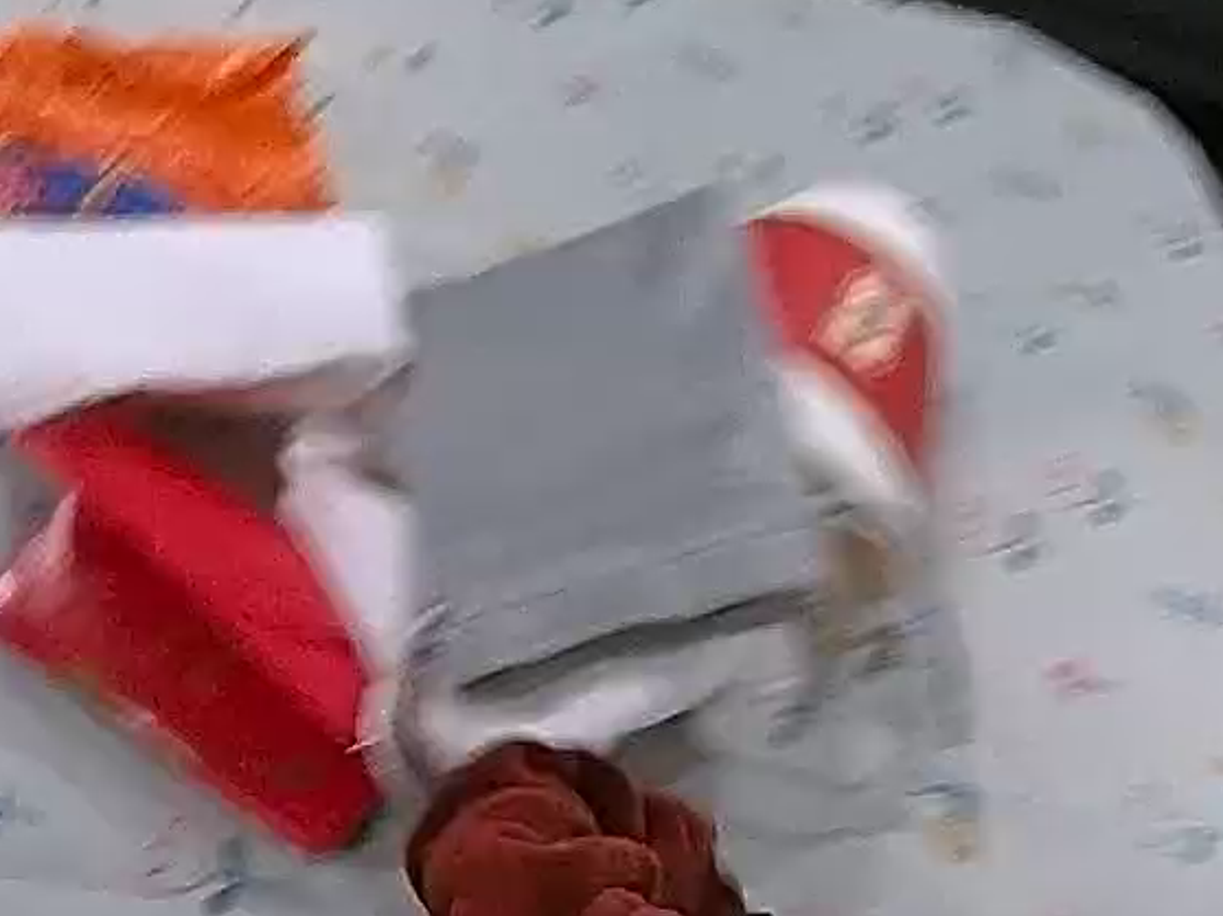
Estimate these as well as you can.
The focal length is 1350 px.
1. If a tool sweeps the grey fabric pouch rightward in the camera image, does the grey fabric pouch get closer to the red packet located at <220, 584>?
no
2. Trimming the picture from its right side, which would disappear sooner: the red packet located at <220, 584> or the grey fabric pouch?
the grey fabric pouch
